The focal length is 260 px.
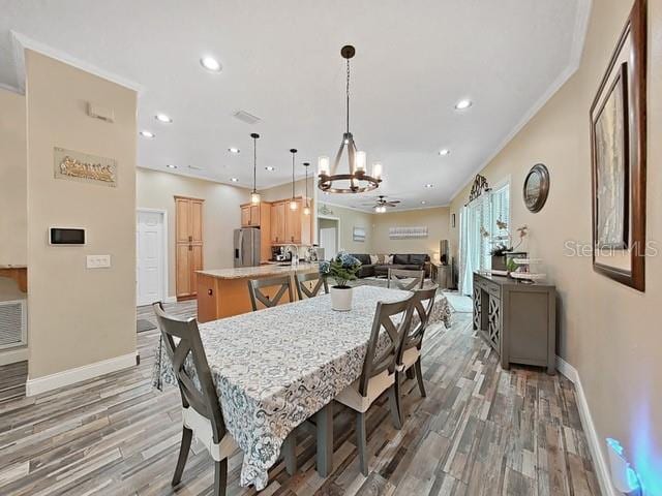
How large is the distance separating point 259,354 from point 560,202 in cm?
308

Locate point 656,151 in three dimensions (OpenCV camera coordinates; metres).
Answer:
(1.10, -0.33, 0.87)

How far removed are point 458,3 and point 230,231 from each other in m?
6.20

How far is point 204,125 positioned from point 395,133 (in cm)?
268

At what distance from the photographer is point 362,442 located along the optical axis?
149 centimetres

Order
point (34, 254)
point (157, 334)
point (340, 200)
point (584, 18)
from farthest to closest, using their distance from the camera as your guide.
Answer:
point (340, 200), point (157, 334), point (34, 254), point (584, 18)

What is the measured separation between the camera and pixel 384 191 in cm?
743

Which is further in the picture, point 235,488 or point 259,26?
point 259,26

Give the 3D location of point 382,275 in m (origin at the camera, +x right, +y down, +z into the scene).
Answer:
(1.94, 1.04, 9.70)

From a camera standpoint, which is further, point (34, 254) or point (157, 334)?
point (157, 334)

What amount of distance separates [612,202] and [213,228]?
22.2 ft

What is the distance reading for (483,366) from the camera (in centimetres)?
277

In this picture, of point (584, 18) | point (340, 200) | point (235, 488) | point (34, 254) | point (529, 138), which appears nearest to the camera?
point (235, 488)

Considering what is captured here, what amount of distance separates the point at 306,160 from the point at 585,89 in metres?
3.80

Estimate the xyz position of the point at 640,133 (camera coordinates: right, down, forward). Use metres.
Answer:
(1.16, -0.43, 0.96)

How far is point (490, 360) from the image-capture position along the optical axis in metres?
2.91

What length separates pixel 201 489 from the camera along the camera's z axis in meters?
1.38

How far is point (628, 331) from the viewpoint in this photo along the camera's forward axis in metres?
1.18

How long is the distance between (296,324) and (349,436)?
2.80 feet

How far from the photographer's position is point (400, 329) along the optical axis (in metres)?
1.67

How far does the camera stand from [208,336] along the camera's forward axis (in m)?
1.56

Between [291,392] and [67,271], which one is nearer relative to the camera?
[291,392]

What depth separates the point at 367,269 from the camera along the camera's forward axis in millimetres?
9602
